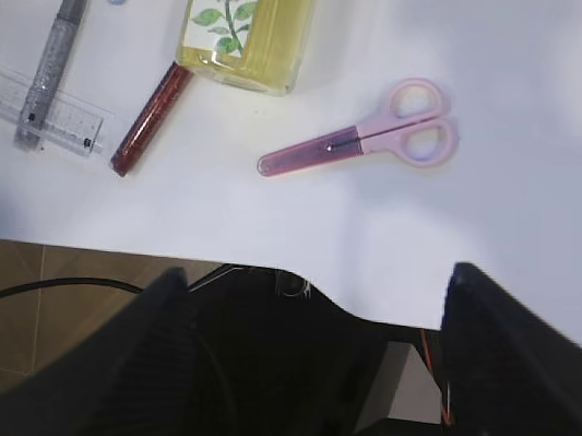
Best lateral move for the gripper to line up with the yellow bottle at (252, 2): left.
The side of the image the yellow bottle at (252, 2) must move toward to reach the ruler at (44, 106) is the left.
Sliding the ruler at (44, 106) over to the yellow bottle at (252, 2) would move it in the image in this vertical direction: up.
